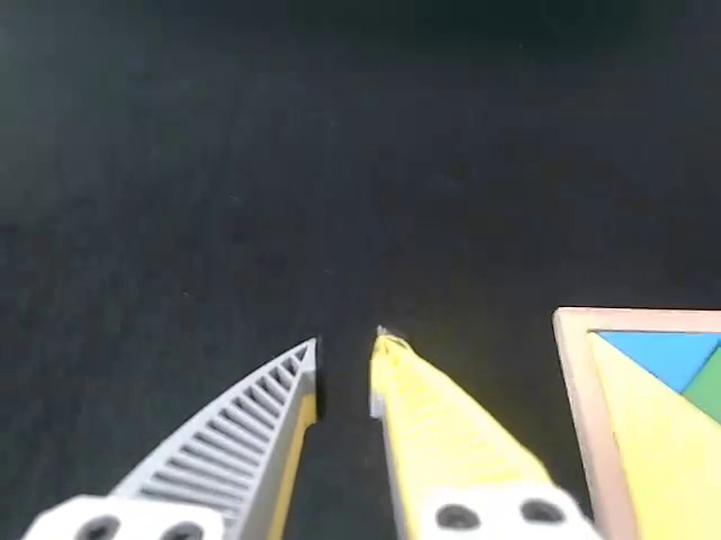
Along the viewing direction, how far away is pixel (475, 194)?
25.2 centimeters

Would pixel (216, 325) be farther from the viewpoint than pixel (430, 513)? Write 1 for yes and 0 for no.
1

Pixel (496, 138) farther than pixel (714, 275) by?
5.2 centimeters

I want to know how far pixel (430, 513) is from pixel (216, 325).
16.3 centimeters

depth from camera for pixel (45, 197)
26.6 centimeters

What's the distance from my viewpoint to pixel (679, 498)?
16.9 centimeters

